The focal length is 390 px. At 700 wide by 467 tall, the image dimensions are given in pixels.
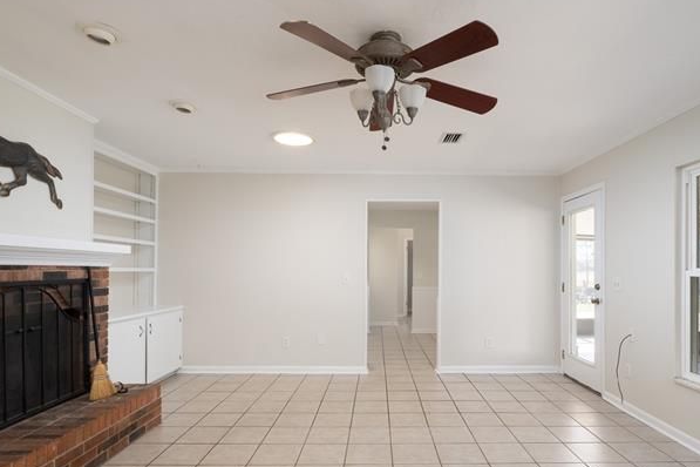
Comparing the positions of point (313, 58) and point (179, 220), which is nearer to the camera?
point (313, 58)

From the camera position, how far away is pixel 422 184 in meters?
4.62

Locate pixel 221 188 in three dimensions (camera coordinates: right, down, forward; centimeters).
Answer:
(-149, -52, 478)

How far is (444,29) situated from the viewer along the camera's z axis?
1852mm

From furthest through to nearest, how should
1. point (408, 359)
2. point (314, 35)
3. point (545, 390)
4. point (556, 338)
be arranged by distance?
1. point (408, 359)
2. point (556, 338)
3. point (545, 390)
4. point (314, 35)

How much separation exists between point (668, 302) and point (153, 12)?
12.1ft

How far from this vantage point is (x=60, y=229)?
9.45ft

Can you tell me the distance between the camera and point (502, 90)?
244 cm

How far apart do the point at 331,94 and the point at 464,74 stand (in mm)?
855

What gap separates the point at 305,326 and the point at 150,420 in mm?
1908

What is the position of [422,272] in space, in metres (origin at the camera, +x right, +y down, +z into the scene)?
(1.49, 0.80, 7.55)

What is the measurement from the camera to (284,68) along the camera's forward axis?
2292 mm

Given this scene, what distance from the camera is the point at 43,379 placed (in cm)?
255

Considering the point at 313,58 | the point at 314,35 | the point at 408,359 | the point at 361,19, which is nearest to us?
the point at 314,35

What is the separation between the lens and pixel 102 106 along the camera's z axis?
297 centimetres

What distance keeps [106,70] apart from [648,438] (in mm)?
4354

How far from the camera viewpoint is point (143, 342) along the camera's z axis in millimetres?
3857

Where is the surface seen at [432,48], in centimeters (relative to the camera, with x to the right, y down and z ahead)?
(34, -74, 158)

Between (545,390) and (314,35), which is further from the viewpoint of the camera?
(545,390)

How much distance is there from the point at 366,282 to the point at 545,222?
2286 millimetres

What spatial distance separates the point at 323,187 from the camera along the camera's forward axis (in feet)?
15.4

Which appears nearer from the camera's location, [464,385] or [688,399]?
[688,399]

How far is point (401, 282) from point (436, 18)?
802 cm
